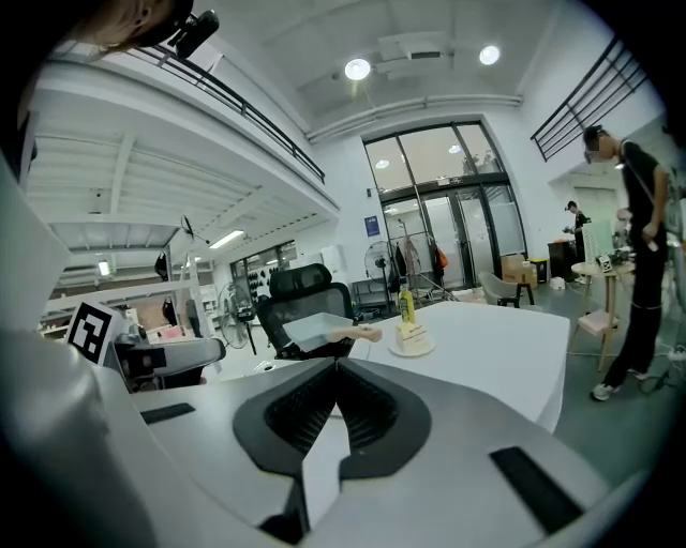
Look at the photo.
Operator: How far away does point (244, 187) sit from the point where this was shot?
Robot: Estimated at 2.11 metres.
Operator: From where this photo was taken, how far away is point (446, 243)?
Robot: It's 3.23 metres away.
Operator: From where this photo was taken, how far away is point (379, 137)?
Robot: Roughly 3.47 metres.
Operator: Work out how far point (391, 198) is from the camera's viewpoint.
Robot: Close to 3.51 metres.
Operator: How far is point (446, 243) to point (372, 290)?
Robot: Best guess: 2.01 metres.
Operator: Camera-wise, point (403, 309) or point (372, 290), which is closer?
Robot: Point (403, 309) sits closer.
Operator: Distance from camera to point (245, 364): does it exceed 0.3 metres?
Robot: yes
